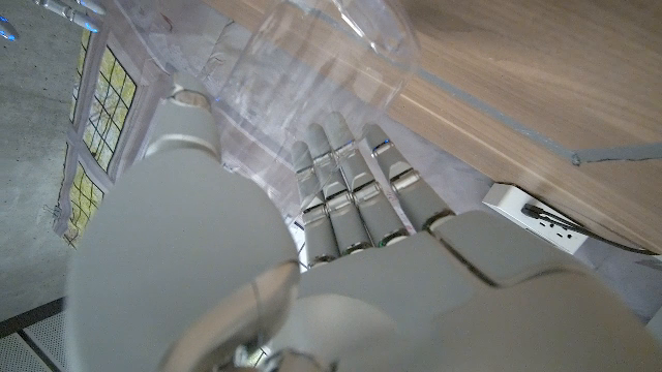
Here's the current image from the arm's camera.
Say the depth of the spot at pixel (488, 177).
~48.0 cm
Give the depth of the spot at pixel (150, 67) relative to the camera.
~63.8 cm
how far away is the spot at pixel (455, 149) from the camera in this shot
~43.4 cm
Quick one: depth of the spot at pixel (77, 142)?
~76.9 cm
